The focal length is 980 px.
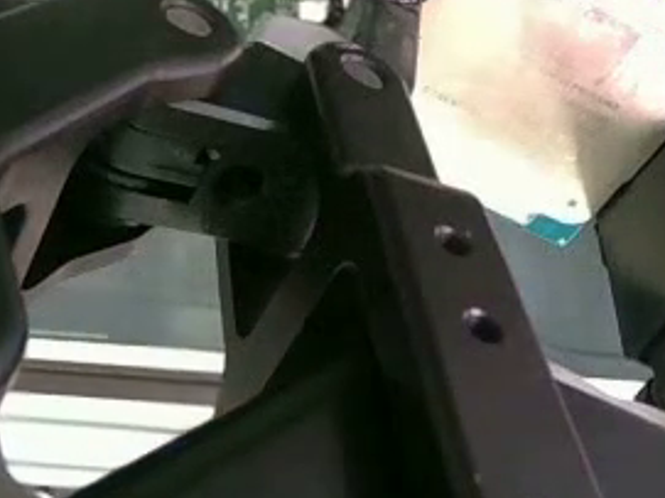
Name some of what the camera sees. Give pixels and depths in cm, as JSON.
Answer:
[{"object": "cpu", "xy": [563, 55], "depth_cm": 13.7}]

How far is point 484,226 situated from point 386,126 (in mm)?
19

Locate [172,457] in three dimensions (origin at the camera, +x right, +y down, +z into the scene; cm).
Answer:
(-1.0, 1.4, 6.9)

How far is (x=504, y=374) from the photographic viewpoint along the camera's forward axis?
7.5 cm

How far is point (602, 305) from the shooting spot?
27.1cm

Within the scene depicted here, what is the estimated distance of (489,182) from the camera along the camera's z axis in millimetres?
153

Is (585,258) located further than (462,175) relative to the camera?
Yes

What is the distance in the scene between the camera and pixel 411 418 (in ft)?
0.240

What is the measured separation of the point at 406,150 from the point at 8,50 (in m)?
0.039

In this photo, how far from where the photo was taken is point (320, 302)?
93 mm

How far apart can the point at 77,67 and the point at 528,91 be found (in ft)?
0.241

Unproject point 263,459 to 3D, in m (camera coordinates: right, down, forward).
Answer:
(-0.005, 0.014, 0.070)

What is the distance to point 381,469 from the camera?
73 mm

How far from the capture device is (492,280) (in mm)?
84

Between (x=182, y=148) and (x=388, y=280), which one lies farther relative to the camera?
(x=182, y=148)

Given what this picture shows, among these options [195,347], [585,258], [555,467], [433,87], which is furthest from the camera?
[585,258]

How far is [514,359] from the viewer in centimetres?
7.7
